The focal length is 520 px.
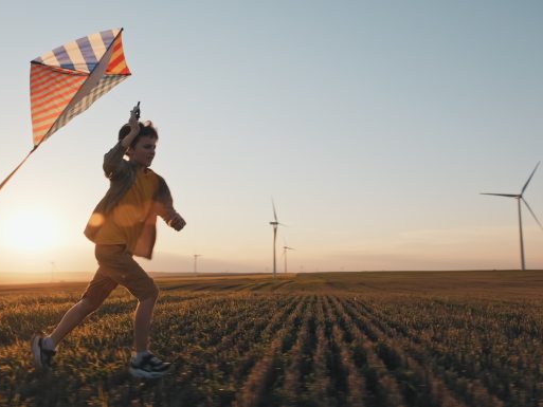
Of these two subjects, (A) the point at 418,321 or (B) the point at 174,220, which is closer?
(B) the point at 174,220

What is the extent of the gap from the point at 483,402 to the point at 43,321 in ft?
24.7

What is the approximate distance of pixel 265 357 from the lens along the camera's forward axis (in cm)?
516

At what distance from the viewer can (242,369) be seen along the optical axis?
468 cm

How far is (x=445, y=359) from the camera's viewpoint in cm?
540

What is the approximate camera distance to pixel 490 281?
6518 cm

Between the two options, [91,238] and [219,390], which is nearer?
[219,390]

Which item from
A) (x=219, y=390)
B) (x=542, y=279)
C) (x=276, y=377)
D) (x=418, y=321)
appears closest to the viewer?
(x=219, y=390)

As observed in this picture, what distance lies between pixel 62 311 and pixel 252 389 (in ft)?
25.1

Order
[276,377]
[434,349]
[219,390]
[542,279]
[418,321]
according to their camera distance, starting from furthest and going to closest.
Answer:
[542,279], [418,321], [434,349], [276,377], [219,390]

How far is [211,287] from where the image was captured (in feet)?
147

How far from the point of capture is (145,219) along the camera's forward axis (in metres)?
4.73

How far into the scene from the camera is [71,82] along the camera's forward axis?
4.74 m

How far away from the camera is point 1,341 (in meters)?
6.53

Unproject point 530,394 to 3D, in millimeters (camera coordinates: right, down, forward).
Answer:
(1888, 1398, 3895)

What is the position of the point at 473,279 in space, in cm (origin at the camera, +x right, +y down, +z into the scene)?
(2857, 1081, 7522)

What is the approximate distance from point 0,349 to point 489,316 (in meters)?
9.00

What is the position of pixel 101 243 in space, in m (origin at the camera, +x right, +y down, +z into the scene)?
(-1.49, 0.35, 4.48)

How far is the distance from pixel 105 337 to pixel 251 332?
2.11 m

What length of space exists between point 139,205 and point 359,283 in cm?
5790

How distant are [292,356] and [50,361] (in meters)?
2.35

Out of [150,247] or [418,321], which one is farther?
[418,321]

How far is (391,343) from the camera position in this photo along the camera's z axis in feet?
21.2
